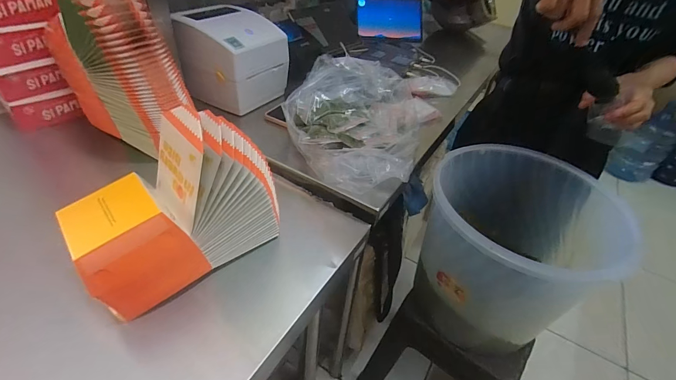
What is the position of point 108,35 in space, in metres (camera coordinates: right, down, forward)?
(-0.348, -0.234, 0.513)

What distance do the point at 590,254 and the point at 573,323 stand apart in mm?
1014

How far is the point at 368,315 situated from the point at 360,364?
297 mm

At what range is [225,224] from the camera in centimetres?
43.0

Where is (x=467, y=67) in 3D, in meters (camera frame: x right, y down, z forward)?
(0.537, -0.510, 1.405)

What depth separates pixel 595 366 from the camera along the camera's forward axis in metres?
1.219

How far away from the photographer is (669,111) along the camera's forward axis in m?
1.868

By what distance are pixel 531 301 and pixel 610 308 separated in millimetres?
1130

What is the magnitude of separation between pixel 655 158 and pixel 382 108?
2413 mm

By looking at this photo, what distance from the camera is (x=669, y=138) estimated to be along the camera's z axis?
2000 millimetres

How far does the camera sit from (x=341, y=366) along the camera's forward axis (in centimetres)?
112.6

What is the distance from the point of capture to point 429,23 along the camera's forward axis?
1495 mm

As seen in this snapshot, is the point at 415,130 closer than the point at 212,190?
No

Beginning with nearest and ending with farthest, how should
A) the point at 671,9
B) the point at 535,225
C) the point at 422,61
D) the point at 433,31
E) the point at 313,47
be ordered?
the point at 671,9
the point at 535,225
the point at 313,47
the point at 422,61
the point at 433,31

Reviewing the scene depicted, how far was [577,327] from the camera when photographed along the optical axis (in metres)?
1.447

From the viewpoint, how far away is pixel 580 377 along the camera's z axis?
119.0 cm

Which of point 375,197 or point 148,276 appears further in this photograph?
point 375,197

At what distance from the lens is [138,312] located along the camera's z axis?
1.311 feet

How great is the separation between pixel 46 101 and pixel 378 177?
2.216 feet

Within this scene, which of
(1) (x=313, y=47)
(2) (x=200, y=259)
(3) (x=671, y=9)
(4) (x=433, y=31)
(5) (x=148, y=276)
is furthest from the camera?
(4) (x=433, y=31)

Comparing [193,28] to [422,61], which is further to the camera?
[422,61]

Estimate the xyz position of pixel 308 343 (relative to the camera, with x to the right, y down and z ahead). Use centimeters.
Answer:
(-6.5, 34.2, 75.4)

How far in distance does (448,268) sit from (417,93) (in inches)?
19.80
